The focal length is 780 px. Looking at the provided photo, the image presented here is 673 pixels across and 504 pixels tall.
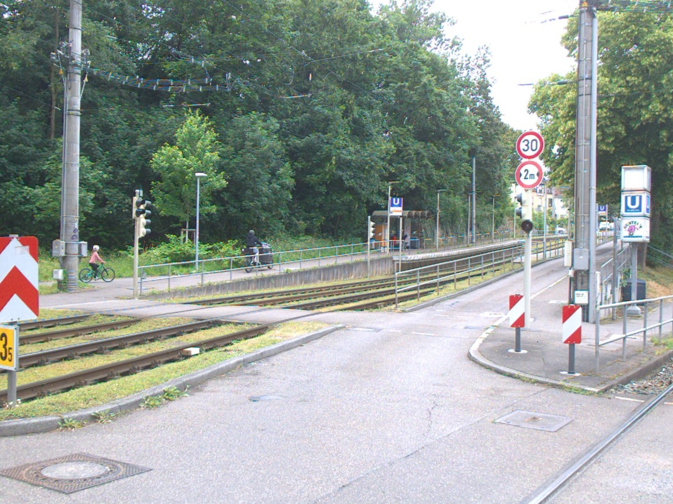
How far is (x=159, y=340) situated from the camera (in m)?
14.8

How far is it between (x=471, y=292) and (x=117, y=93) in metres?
25.9

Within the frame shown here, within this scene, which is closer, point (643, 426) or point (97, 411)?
point (97, 411)

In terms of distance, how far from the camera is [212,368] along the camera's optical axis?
9.97 m

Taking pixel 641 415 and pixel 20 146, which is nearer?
pixel 641 415

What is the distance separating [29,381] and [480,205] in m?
67.2

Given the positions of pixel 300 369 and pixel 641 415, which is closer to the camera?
pixel 641 415

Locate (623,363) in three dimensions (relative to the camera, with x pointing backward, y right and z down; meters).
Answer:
(-12.20, 4.43, 1.64)

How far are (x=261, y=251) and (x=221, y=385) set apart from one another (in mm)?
25377

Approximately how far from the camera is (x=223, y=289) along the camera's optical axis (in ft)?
94.6

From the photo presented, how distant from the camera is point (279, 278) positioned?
32.9 metres

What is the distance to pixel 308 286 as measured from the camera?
3413 centimetres

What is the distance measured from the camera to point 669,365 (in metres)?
13.6

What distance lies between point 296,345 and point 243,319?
4451 millimetres

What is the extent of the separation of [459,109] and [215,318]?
151 feet

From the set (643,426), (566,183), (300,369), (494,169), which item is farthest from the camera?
(494,169)

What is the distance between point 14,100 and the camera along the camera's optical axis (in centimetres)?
4093

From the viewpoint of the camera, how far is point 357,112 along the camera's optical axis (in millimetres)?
48709

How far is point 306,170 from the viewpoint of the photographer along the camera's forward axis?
4999cm

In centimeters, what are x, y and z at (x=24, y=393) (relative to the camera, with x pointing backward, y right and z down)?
(-906, -369, 160)

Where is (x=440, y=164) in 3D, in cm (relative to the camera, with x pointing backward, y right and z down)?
(-5991, 789, -640)

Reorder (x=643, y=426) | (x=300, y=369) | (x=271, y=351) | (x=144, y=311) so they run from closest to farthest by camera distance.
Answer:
(x=643, y=426) → (x=300, y=369) → (x=271, y=351) → (x=144, y=311)

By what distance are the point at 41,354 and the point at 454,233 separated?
58.8 meters
